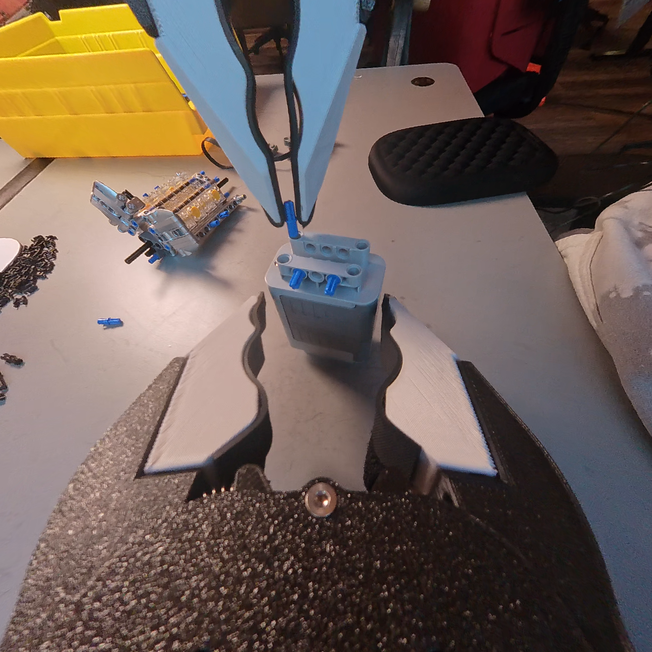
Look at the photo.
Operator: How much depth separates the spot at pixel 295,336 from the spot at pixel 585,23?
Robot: about 2237 mm
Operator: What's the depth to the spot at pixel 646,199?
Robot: about 201 mm
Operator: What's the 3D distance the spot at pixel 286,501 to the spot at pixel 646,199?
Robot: about 311 mm
